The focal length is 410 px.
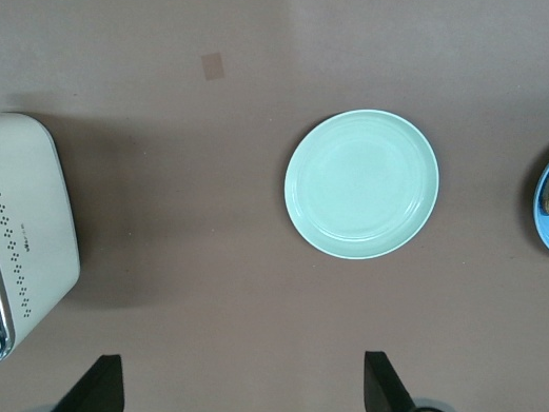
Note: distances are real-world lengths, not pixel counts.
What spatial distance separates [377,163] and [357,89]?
99 mm

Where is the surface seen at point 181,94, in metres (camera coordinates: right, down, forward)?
(-0.116, -0.140, 0.512)

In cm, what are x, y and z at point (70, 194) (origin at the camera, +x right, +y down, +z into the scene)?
(-27.6, -1.6, 54.7)

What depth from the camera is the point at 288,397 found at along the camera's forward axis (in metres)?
0.653

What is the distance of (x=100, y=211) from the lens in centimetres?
55.5

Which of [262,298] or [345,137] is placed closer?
[345,137]

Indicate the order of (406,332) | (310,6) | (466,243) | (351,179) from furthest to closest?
(406,332), (466,243), (351,179), (310,6)

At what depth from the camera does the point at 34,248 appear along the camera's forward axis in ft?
1.464

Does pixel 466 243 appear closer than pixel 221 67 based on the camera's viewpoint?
No

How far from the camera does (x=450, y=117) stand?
0.524m

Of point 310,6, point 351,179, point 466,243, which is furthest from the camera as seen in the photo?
point 466,243

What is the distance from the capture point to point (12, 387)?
2.104 ft

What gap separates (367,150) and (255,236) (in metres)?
0.190

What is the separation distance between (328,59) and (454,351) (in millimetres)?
476

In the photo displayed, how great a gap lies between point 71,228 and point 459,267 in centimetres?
54.1

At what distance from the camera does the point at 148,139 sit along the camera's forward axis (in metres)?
0.528

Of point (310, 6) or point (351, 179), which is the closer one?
point (310, 6)

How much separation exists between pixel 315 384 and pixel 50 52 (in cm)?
60.0

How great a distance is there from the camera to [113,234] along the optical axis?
0.566 m

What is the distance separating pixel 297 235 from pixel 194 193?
0.153 m

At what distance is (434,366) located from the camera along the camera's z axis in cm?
63.8

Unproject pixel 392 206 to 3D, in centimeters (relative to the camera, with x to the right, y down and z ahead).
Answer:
(15.9, 0.0, 55.1)

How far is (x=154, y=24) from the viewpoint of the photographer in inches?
19.18
